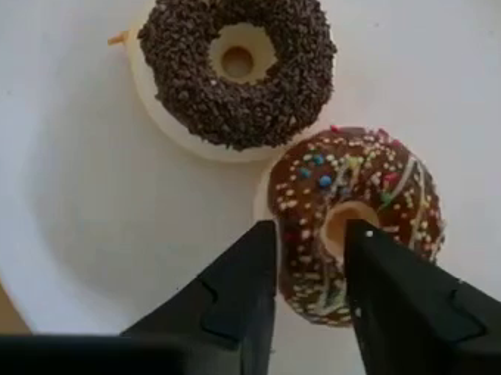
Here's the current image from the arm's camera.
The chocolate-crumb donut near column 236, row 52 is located 0.05 metres from the end effector's fingertips.
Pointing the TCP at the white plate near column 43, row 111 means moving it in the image up.
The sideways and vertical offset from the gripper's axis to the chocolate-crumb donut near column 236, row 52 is 0.01 metres left and 0.04 metres up.
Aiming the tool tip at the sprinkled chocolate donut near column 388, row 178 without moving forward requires 0.02 metres right and 0.01 metres up.
